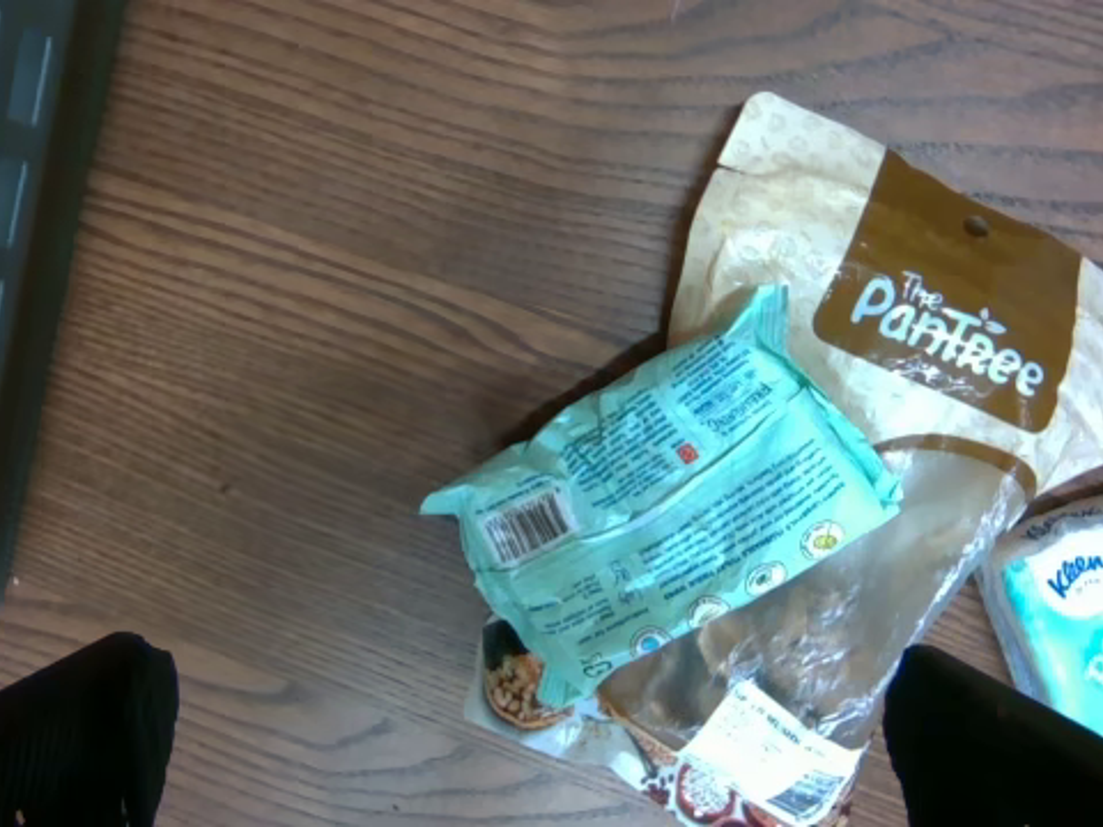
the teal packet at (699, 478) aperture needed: 7.3 centimetres
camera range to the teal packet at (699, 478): 21.4 centimetres
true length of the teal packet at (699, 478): 11.4 centimetres
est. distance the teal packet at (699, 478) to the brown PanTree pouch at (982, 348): 8.5 centimetres
